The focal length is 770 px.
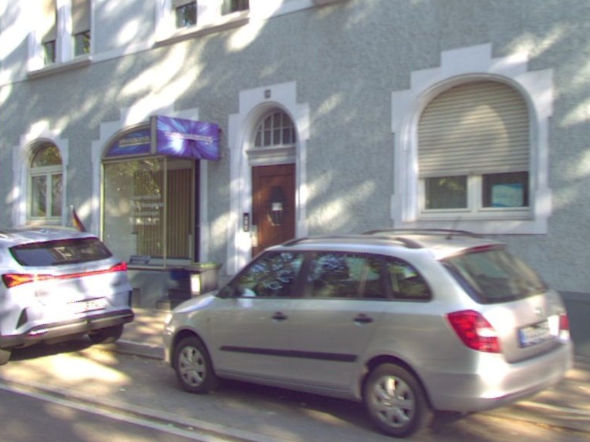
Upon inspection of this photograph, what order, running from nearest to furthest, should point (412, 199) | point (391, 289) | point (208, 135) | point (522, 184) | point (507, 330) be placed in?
1. point (507, 330)
2. point (391, 289)
3. point (522, 184)
4. point (412, 199)
5. point (208, 135)

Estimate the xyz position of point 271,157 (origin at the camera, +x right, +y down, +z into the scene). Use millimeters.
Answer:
(-390, -1016, 12645)

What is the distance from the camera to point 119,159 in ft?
49.6

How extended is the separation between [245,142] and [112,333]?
4149 mm

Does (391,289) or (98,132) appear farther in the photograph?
(98,132)

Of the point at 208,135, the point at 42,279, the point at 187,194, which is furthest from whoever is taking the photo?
the point at 187,194

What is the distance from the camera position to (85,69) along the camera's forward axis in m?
16.0

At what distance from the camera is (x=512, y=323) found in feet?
18.2

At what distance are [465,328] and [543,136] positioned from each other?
4641mm

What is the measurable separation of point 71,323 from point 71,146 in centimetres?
790

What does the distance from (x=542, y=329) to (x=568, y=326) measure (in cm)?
46

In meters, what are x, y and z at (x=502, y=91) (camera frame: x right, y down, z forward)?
(2.67, -1.62, 9.87)

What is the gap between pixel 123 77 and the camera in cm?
1508

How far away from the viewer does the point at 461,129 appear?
33.8 ft

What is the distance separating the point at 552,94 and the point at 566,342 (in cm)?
410

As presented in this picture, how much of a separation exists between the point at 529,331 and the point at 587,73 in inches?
174

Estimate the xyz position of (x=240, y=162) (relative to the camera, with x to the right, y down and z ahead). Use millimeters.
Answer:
(-912, -952, 12909)

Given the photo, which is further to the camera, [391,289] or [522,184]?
[522,184]

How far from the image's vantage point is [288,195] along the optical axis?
12.4 m

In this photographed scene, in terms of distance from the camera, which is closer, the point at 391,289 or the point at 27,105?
the point at 391,289

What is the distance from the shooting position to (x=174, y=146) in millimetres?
12370

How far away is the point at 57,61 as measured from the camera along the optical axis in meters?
16.7

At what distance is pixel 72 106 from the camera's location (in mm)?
16326
